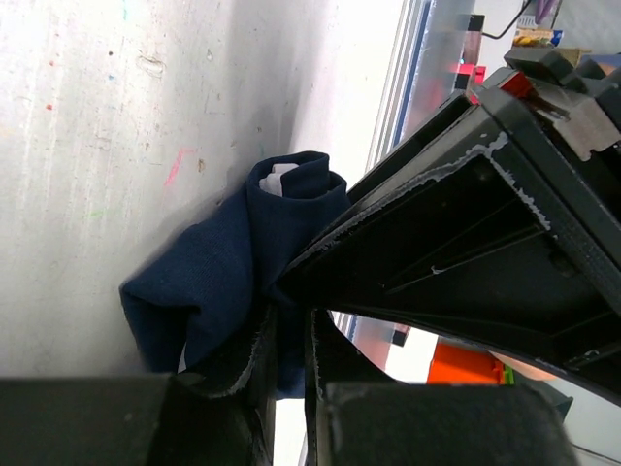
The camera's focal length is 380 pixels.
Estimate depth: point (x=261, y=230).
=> Roughly 5 inches.
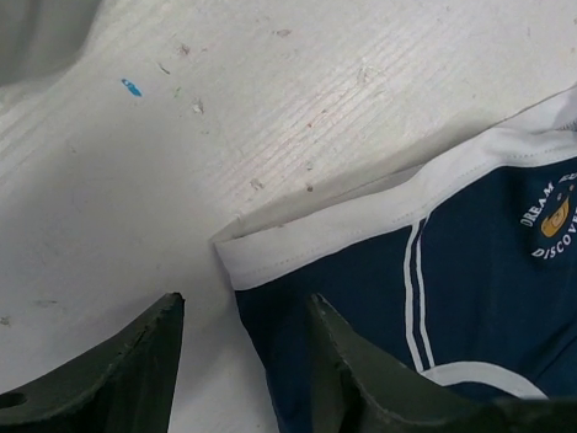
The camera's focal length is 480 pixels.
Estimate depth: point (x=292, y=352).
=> Roughly 7 inches.
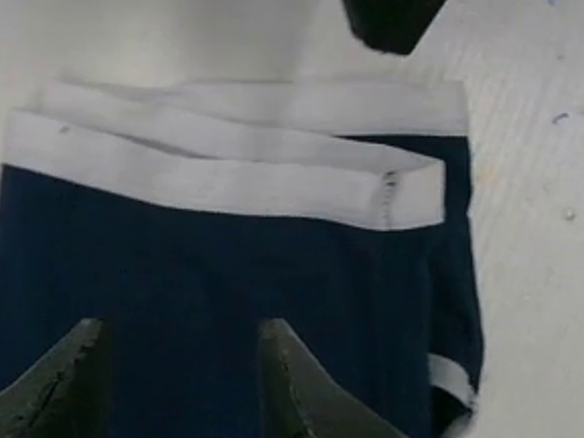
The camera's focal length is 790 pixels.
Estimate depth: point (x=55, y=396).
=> Roughly 4 inches.
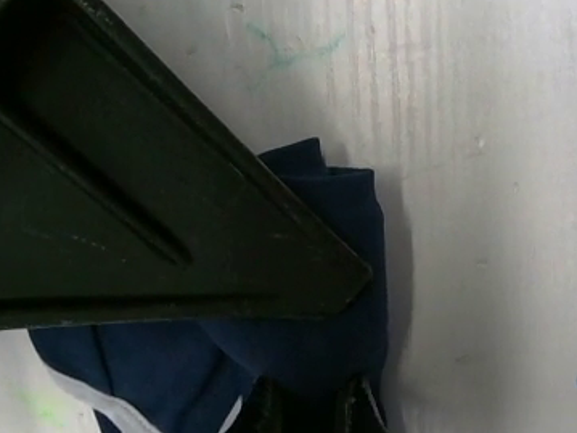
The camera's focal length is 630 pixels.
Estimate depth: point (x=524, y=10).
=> Roughly 5 inches.
